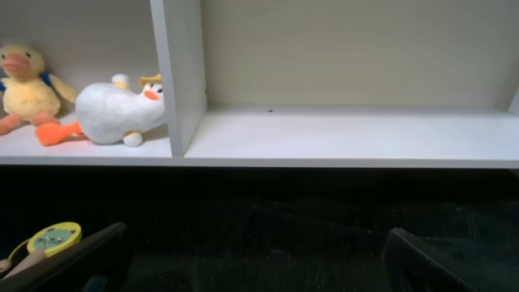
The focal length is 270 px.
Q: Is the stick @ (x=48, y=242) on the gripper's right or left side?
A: left
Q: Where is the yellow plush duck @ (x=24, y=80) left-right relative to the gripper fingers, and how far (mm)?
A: 335 mm to the left
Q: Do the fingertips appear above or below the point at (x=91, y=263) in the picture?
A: above
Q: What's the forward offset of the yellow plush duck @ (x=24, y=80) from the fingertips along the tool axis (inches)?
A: 11.5 in
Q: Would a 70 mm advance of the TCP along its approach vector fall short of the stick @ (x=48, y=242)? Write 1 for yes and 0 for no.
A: 1
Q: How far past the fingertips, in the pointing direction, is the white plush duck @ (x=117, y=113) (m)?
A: 0.228 m
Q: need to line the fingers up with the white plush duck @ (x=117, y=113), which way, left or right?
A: left
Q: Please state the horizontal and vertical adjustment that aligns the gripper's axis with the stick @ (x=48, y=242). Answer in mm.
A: 235 mm to the left / 156 mm down
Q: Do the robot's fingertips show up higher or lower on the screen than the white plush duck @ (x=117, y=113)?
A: lower
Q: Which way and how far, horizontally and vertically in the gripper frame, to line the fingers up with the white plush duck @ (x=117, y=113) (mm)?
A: 176 mm to the left / 42 mm down
